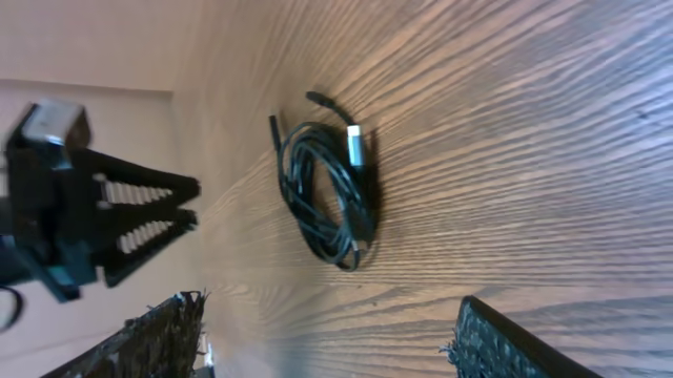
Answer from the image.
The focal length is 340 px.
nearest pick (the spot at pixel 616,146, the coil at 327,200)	The spot at pixel 616,146.
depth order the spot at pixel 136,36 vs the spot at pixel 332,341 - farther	The spot at pixel 136,36.
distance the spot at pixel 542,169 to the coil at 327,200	7.5 in.
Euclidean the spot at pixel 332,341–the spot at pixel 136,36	28.9 in.
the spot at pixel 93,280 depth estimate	8.9 in.
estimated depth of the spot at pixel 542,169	6.0 in.
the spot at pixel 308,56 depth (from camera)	12.3 in.
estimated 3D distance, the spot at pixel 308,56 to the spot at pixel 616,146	9.8 in.
